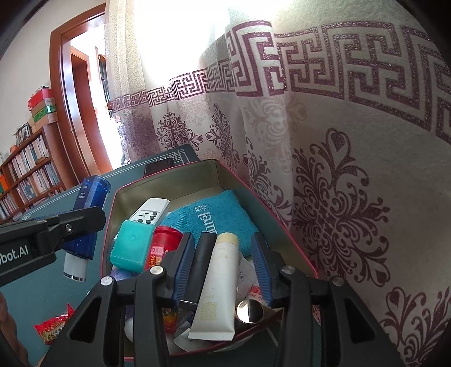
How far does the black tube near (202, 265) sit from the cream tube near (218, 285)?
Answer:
around 32 millimetres
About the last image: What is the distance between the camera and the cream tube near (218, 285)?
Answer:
around 115 millimetres
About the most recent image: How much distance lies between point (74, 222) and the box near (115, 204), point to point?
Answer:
around 161 millimetres
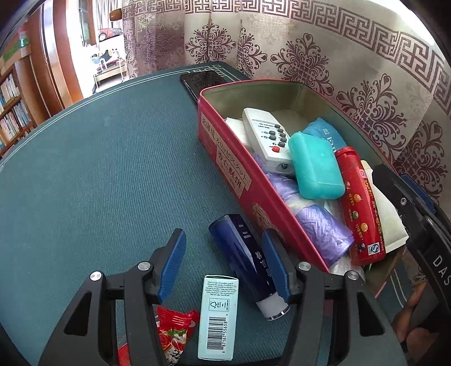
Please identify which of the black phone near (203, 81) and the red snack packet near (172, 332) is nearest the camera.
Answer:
the red snack packet
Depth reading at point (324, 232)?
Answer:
around 86 millimetres
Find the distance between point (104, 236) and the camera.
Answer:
around 131 millimetres
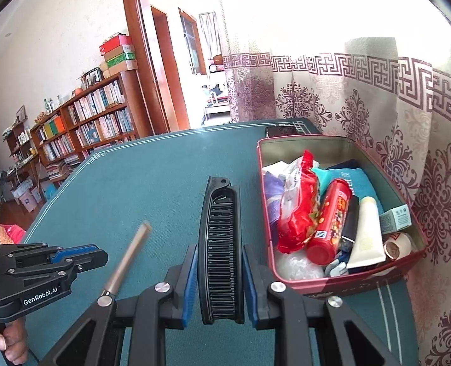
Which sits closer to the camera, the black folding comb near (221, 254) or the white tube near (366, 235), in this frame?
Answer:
the black folding comb
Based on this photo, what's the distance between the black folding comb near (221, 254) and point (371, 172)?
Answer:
around 265 millimetres
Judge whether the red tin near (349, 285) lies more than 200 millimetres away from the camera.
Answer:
no
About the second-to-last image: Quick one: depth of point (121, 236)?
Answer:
around 134 millimetres
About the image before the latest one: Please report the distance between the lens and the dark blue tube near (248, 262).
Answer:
around 111 millimetres
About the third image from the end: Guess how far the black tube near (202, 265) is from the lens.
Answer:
around 142 millimetres
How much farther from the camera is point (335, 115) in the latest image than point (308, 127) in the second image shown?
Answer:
198 millimetres
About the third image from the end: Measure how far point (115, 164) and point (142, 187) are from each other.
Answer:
around 2818 millimetres
